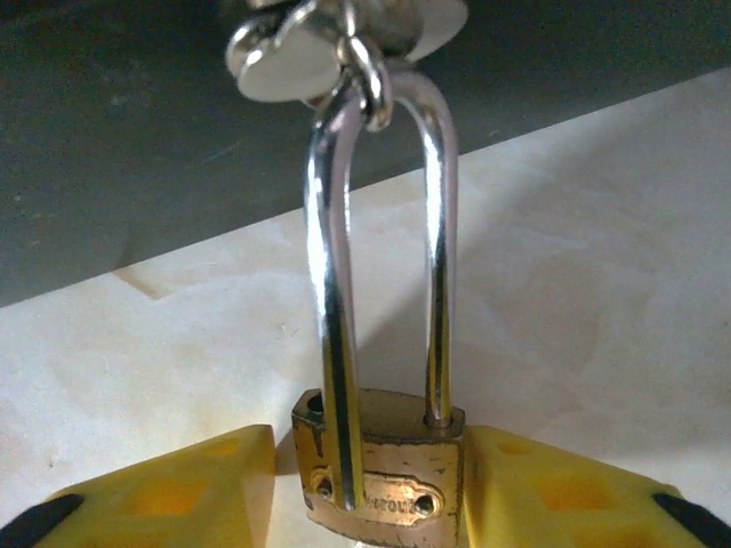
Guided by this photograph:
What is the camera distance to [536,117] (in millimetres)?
94

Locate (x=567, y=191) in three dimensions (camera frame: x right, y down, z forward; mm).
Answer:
(45, -20, 101)

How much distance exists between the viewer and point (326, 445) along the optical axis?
77 millimetres

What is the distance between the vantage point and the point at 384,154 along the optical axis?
3.48 inches

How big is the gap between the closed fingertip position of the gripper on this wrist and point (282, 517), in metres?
0.023

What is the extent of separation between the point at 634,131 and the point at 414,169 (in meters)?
0.052

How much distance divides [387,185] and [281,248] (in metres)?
0.027

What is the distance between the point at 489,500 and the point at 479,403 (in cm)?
2.8

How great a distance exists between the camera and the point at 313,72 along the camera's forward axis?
4.7cm

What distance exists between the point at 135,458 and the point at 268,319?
0.134 ft

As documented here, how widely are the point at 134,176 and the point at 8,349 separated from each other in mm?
60

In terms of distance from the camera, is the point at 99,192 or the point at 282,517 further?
the point at 282,517

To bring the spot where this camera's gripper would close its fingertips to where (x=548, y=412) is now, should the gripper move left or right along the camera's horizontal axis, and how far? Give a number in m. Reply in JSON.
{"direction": "right", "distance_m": 0.039}

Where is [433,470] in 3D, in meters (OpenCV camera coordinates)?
(0.011, 0.032, 0.074)

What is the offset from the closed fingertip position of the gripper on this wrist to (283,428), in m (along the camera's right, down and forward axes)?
(-0.018, -0.003, 0.002)

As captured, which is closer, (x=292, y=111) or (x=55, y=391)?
(x=292, y=111)

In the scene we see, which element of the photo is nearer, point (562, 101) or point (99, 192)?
point (99, 192)

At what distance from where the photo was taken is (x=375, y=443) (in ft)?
0.239

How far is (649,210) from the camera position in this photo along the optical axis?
10.1cm

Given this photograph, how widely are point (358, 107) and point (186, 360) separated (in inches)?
2.85

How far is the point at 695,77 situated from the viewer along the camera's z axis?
4.06 inches

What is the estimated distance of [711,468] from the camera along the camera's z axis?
95mm

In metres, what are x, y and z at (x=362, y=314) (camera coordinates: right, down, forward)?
(-0.001, 0.008, 0.098)

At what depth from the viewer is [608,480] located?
0.222 feet
